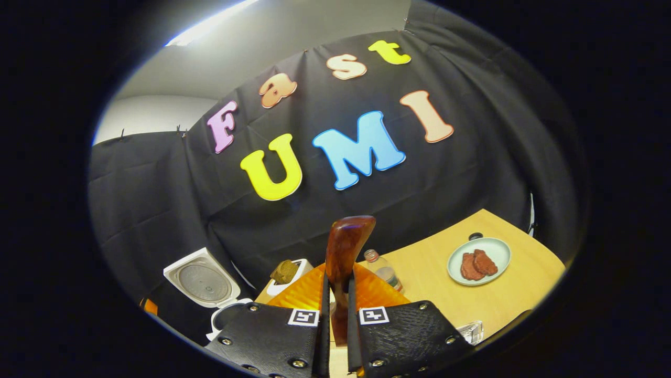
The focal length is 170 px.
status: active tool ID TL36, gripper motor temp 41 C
Q1. am i right that the spot at pixel (303, 268) is further from camera than point (453, 207)
Return a boolean.
A1. false

Q2. I need to know: is point (303, 118) over 30 centimeters from the camera? Return a boolean.
A2. true

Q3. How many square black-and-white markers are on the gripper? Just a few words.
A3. Two markers

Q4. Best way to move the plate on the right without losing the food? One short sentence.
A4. Grip it by the rim and keep it level so the food doesn't slide off.

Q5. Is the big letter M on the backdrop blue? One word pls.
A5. Yes

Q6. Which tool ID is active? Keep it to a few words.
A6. TL36

